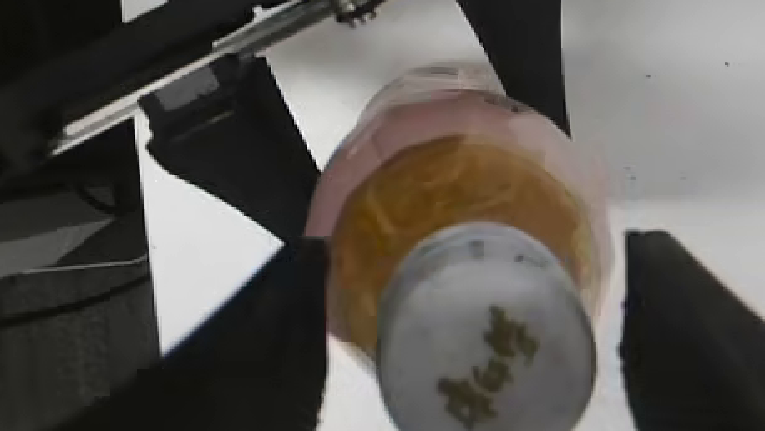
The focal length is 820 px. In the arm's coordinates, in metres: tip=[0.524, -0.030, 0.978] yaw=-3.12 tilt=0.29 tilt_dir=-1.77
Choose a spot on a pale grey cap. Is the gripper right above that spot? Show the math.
Pale grey cap: at (485, 348)
Going straight down, the gripper lands at: (480, 296)
Offset right in the picture ≈ -0.001 m
Offset up in the picture ≈ -0.002 m
Picture right, in the arm's axes = (cos(yaw), sin(yaw)) = (cos(-3.12), sin(-3.12)) = (-1.000, -0.022)
Picture up, in the arm's axes = (-sin(yaw), cos(yaw)) = (0.022, -1.000)
Move = offset right * picture right + offset up * picture up = -0.001 * (-1.000, -0.022) + (-0.002) * (0.022, -1.000) = (0.001, 0.002) m
New position = tip + move = (0.524, -0.030) + (0.001, 0.002) = (0.525, -0.028) m
Length of the move = sqrt(0.001^2 + 0.002^2) = 0.002 m
Lined up (within 0.02 m)? 0.002 < 0.02, so yes
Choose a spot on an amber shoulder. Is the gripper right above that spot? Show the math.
Amber shoulder: at (435, 197)
Going straight down, the gripper lands at: (480, 296)
Offset right in the picture ≈ -0.006 m
Offset up in the picture ≈ 0.010 m
Picture right, in the arm's axes = (cos(yaw), sin(yaw)) = (cos(-3.12), sin(-3.12)) = (-1.000, -0.022)
Picture up, in the arm's axes = (-sin(yaw), cos(yaw)) = (0.022, -1.000)
Move = offset right * picture right + offset up * picture up = -0.006 * (-1.000, -0.022) + 0.010 * (0.022, -1.000) = (0.006, -0.010) m
New position = tip + move = (0.524, -0.030) + (0.006, -0.010) = (0.530, -0.040) m
Length of the move = sqrt(0.006^2 + (-0.010)^2) = 0.012 m
Lined up (within 0.02 m)? 0.012 < 0.02, so yes
